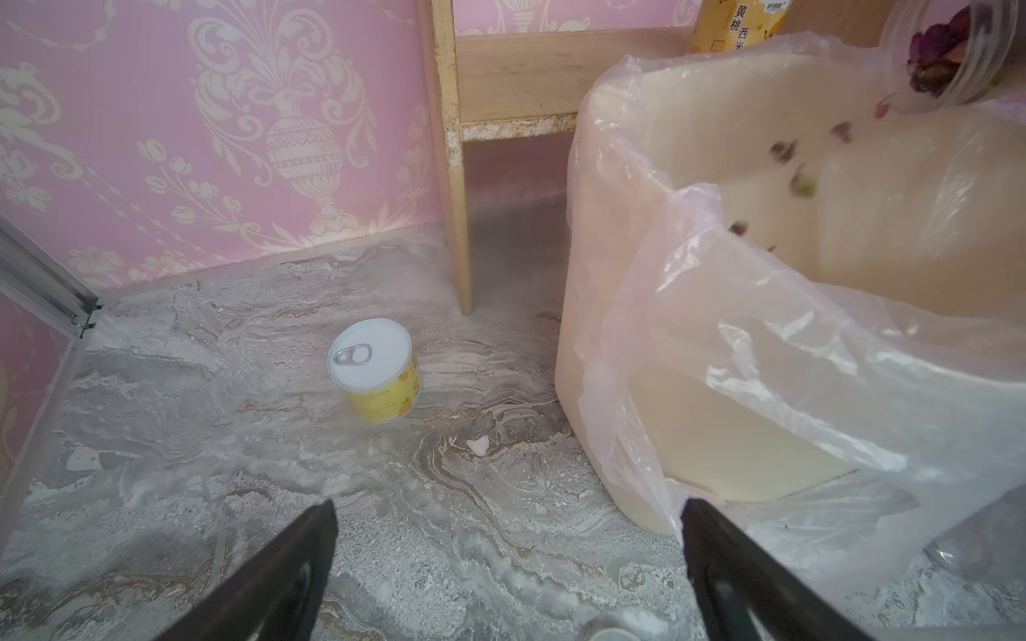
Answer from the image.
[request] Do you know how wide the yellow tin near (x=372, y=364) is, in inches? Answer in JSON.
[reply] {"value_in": 2.8}
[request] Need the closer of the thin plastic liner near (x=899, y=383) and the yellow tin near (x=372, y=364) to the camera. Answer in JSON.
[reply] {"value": "thin plastic liner"}
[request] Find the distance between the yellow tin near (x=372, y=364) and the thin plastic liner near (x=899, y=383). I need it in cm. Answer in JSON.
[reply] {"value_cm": 32.4}
